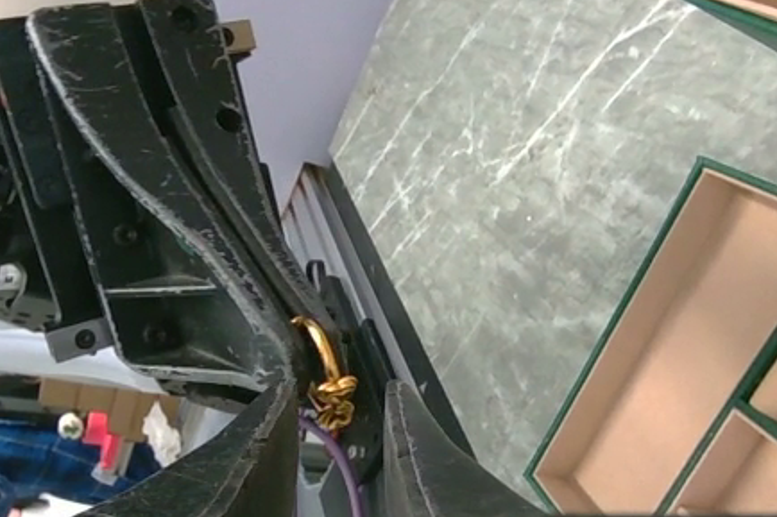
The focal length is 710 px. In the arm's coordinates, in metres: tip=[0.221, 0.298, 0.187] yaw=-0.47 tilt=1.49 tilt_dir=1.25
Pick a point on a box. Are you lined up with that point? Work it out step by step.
Box: pixel (751, 380)
Spot straight below the gripper: (339, 396)
Gap right in the picture ≈ -0.005 m (measured parallel to the ground, though from here the point appears right of the landing spot)
Gap up in the picture ≈ 0.037 m
Picture right, in the arm's axes = (cos(yaw), sin(yaw)) = (cos(-0.47), sin(-0.47)) = (0.892, -0.453)
Picture up, in the arm's axes = (-sin(yaw), cos(yaw)) = (0.453, 0.892)
Move = gap right × picture right + gap up × picture up = -0.005 × (0.892, -0.453) + 0.037 × (0.453, 0.892) = (0.012, 0.035) m
New position = tip + move = (0.221, 0.298) + (0.012, 0.035) = (0.233, 0.333) m
Distance to move = √(0.012² + 0.035²) = 0.037 m
Lined up (within 0.02 m)? 0.037 ≥ 0.02, so no
